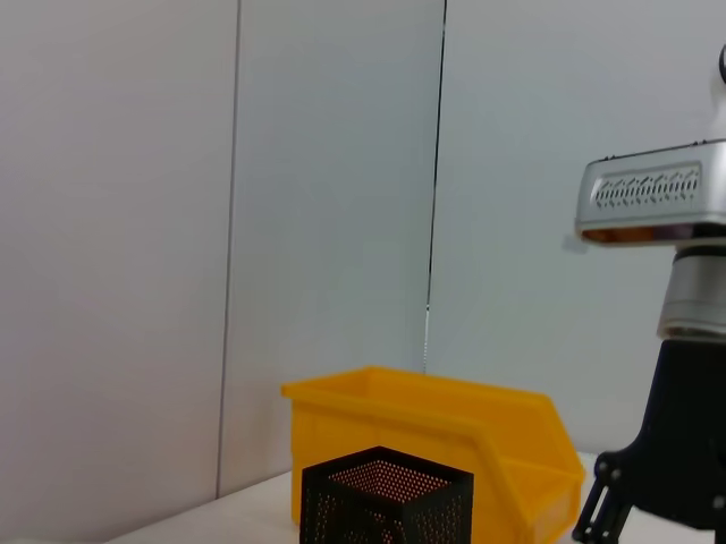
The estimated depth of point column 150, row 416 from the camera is 22.7 inches.
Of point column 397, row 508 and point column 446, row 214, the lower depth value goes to point column 397, row 508.
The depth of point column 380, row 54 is 32.5 inches.
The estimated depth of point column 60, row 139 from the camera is 19.4 inches.
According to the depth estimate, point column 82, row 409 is 20.6 inches from the camera.
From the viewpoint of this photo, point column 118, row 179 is 21.1 inches away.
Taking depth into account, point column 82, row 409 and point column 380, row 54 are 20.8 inches apart.
